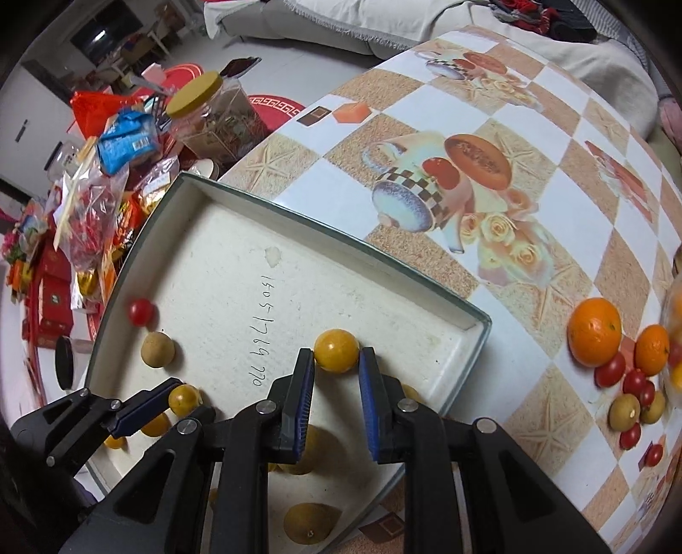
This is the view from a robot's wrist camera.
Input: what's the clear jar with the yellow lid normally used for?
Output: Storing food or small items
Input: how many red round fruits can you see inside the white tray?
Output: There is one red round fruit visible in the tray.
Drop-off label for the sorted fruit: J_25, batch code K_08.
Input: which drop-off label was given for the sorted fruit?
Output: The drop-off label is J_25.
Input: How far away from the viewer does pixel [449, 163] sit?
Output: 5.8 in
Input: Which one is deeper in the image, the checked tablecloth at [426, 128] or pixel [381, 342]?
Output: the checked tablecloth at [426, 128]
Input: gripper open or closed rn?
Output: The gripper is open, with a gap between its two fingers.
